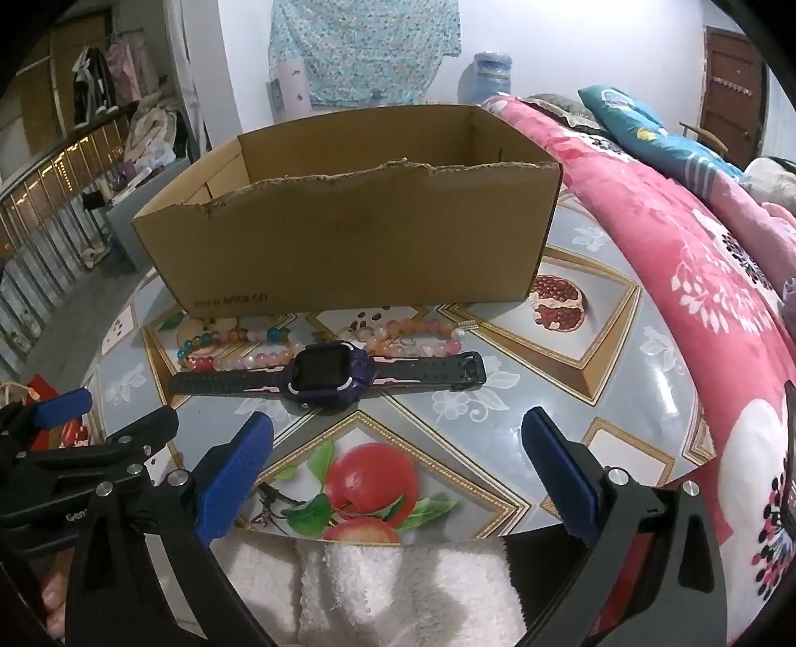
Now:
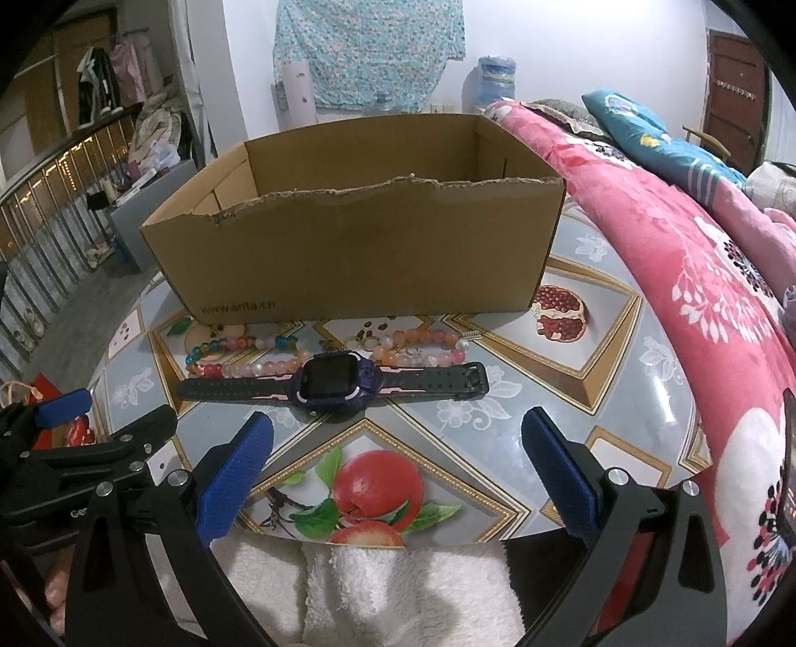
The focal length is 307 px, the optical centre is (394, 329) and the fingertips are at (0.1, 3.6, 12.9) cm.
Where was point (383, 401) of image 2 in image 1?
[377, 393]
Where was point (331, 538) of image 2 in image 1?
[324, 535]
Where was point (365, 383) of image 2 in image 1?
[358, 374]
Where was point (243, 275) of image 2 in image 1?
[233, 266]
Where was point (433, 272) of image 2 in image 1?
[427, 260]
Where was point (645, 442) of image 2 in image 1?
[647, 433]
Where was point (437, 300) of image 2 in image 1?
[431, 290]
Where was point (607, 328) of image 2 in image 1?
[606, 317]
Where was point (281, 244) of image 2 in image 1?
[272, 232]
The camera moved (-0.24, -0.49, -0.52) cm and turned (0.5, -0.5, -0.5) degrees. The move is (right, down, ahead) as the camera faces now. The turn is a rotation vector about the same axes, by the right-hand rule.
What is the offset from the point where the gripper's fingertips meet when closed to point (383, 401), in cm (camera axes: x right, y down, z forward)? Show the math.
Same point in image 1: (377, 393)
Lens distortion: small
Without the rotation = (377, 393) rotated by (-0.5, 0.5, 0.5) degrees = (379, 396)
Shift in y = 396 - 401 = -5 px, too small to triangulate
Depth ~ 19.3 cm
Right of the camera = (x - centre x) * depth / focal length = (383 - 394) * 19.3 / 307 = -0.7 cm
Down from the camera = (y - centre y) * depth / focal length = (401 - 329) * 19.3 / 307 = 4.5 cm
Offset = (right, down, depth) - fingertips = (-0.7, 4.5, 19.3) - (0.1, 3.6, 12.9) = (-0.8, 0.9, 6.4) cm
Between the fingers? no
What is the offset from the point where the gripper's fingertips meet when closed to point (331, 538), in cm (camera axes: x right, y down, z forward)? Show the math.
Same point in image 1: (324, 535)
Lens distortion: too large to triangulate
Depth ~ 14.1 cm
Right of the camera ~ -3.5 cm
Down from the camera ~ 11.8 cm
Offset = (right, down, depth) - fingertips = (-3.5, 11.8, 14.1) - (0.1, 3.6, 12.9) = (-3.6, 8.2, 1.2) cm
Between the fingers? no
